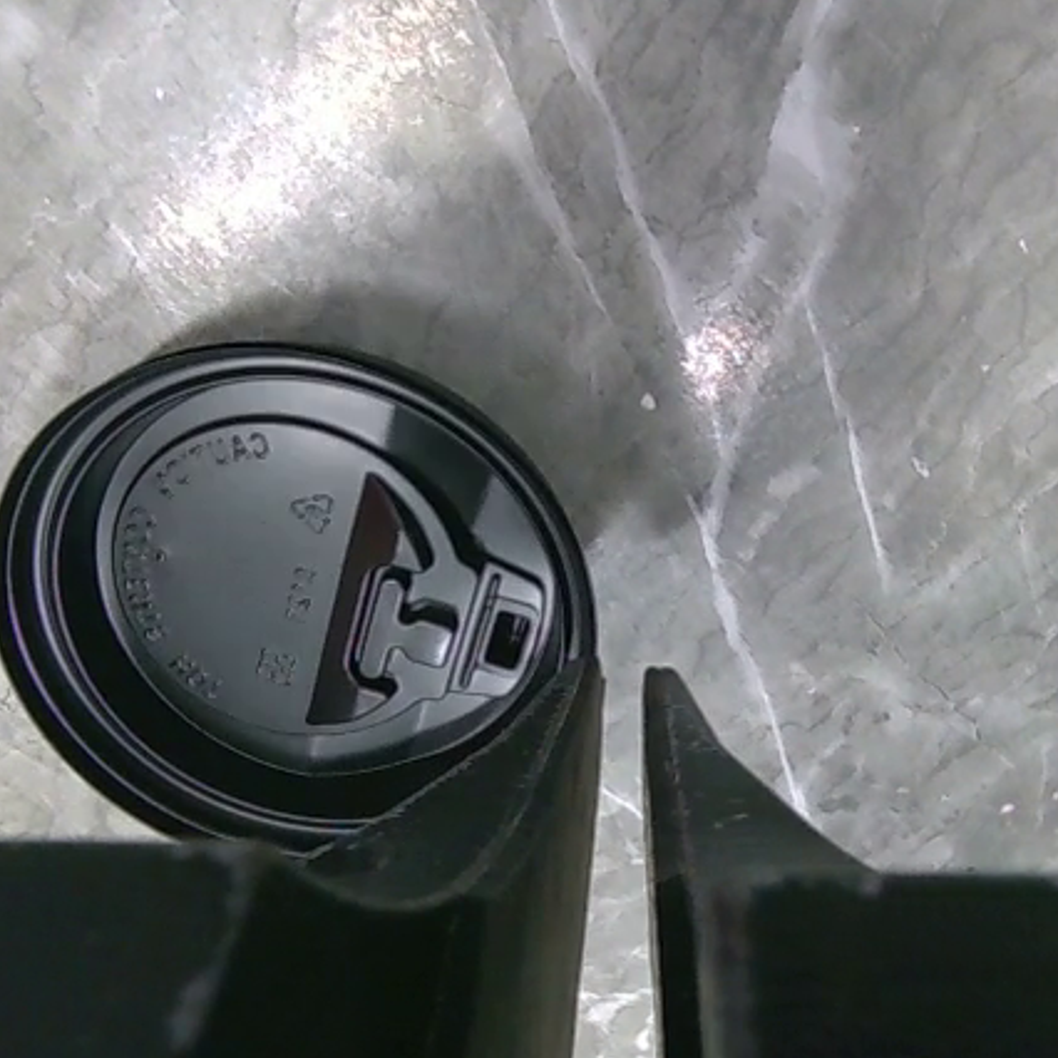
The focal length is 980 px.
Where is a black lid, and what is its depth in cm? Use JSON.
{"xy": [284, 577], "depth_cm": 15.9}
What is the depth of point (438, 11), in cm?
13.2
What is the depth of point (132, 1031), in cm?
3.1
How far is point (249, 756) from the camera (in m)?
0.17
